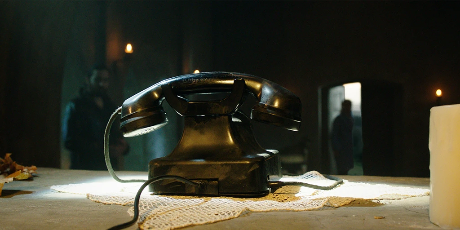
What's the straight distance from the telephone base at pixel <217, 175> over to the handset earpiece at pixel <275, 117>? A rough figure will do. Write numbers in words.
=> four inches
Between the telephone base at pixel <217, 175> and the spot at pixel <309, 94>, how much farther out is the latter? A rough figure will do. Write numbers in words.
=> twelve inches
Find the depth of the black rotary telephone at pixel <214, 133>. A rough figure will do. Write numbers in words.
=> twenty-seven inches
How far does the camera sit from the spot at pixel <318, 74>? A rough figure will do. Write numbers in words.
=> thirty-seven inches
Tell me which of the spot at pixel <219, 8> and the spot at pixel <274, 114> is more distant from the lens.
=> the spot at pixel <219, 8>
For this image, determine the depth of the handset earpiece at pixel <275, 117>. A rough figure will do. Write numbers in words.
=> twenty-six inches
